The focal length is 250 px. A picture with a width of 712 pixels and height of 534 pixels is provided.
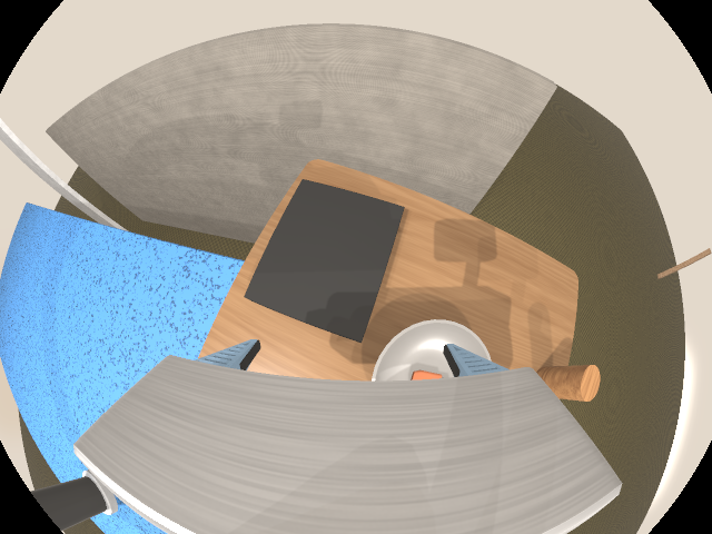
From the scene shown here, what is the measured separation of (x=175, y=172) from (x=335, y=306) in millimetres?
920

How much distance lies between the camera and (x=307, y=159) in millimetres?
582

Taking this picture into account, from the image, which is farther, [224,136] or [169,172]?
[169,172]

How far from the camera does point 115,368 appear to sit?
0.208 metres

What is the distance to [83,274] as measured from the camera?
0.827ft

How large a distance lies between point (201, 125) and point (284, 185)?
0.316 m

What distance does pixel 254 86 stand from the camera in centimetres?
37.5

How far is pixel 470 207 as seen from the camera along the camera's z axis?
614 millimetres

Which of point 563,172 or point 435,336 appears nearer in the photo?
point 435,336

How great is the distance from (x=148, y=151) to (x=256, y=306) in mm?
860

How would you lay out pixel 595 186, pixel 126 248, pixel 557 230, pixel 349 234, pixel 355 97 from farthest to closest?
1. pixel 595 186
2. pixel 557 230
3. pixel 355 97
4. pixel 126 248
5. pixel 349 234

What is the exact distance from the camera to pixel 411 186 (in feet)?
1.970

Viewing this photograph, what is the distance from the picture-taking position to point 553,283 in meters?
0.257

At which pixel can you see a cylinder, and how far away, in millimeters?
(572,381), 156 millimeters

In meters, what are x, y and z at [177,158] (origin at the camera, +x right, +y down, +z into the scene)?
(-0.609, -0.370, 0.629)

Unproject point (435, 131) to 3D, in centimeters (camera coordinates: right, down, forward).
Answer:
(15.7, -26.7, 42.0)

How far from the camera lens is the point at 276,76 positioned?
1.156 ft

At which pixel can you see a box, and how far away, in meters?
(327, 258), 0.239 meters

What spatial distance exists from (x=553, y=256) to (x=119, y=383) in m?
1.988
